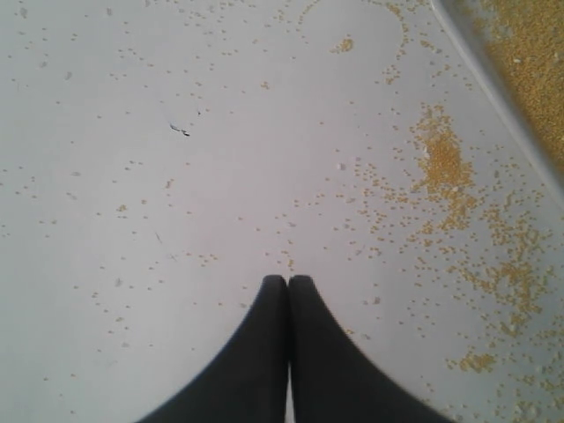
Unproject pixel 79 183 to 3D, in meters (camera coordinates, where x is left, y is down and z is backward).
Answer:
(0.127, -0.005, -0.275)

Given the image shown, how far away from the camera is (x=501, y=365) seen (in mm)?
256

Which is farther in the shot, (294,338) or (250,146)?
(250,146)

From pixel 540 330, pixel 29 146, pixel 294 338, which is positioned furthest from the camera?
pixel 29 146

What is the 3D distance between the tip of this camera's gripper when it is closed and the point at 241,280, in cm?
15.0

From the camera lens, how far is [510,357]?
0.26 m

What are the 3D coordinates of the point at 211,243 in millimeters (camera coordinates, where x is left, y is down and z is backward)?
(43, 32, -269)

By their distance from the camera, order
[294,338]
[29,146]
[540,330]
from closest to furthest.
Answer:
[294,338], [540,330], [29,146]

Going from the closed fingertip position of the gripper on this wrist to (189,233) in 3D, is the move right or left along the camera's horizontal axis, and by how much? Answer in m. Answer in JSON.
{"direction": "left", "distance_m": 0.059}

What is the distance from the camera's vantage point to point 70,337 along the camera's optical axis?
0.865 ft

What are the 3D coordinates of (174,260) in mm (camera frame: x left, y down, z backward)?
(66, 42, -268)

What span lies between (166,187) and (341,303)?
13.0 centimetres

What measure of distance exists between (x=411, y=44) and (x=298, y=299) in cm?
23.3

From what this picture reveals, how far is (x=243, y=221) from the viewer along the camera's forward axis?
27.0 cm

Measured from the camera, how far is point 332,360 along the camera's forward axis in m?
0.08

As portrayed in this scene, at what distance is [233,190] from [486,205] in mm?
156

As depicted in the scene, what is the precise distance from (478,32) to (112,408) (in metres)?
0.32

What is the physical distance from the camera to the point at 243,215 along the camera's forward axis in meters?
0.27

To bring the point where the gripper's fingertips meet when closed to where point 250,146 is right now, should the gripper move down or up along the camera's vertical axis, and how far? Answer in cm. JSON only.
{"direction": "up", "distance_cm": 6.1}

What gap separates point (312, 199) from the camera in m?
0.27

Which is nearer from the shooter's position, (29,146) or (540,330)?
(540,330)

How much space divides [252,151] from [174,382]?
147mm

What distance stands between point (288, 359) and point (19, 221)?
0.24m

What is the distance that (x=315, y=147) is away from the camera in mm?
275

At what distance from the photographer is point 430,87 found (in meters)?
0.28

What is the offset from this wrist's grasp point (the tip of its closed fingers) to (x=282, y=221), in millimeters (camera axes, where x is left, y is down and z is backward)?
(1, -14, -150)
